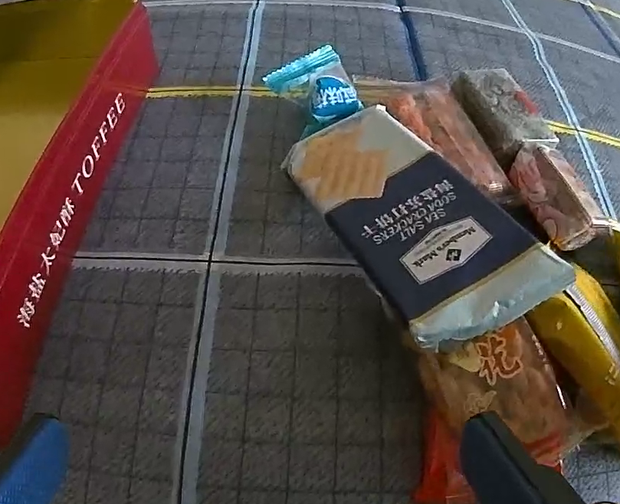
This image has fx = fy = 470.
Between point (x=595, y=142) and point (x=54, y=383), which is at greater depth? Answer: point (x=595, y=142)
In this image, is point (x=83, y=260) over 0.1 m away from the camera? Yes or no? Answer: yes
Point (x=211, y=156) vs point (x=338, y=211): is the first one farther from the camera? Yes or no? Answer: yes
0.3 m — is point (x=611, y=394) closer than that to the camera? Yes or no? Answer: yes
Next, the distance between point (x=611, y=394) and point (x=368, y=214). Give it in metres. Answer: 0.111
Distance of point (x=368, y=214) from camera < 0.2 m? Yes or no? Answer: yes
